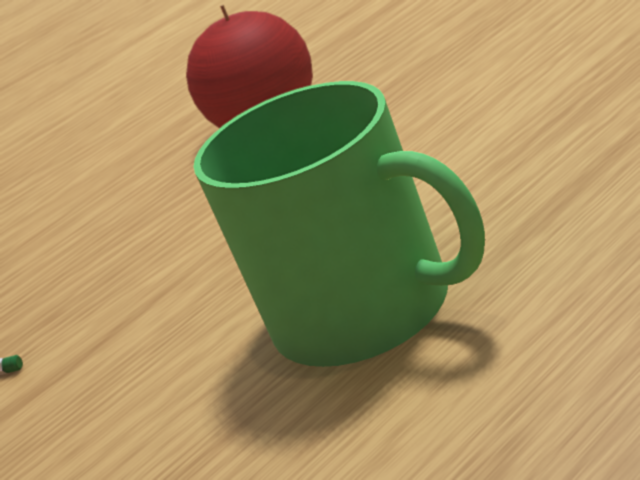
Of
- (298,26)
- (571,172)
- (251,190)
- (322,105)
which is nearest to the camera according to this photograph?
(251,190)

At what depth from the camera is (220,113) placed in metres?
0.687

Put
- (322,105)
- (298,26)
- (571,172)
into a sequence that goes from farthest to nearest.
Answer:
1. (298,26)
2. (571,172)
3. (322,105)

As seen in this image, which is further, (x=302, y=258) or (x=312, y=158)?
(x=312, y=158)

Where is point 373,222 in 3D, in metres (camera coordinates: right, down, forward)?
(0.022, -0.007, 0.451)

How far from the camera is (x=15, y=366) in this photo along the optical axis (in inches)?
22.25

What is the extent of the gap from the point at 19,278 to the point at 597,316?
36.0cm

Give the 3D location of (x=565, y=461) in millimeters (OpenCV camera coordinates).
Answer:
(85, 77, 386)

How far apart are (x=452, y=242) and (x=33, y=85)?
568mm

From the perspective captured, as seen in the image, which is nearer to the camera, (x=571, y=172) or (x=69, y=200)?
(x=571, y=172)

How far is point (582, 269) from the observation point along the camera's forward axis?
0.476 meters

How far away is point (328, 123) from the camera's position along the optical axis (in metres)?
0.508

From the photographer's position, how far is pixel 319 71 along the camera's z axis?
30.49 inches

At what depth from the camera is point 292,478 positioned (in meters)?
0.428

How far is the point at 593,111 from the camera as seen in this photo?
0.590 metres

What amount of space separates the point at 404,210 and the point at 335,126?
65 millimetres

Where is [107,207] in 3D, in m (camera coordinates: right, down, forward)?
(-0.134, -0.020, 0.704)

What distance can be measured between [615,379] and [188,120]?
0.442 meters

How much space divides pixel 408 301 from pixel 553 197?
0.106m

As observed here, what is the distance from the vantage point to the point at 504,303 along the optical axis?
1.559 feet

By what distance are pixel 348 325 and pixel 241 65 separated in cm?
25.4

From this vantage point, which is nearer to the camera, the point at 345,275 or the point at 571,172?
the point at 345,275

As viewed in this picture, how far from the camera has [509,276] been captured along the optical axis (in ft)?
1.609
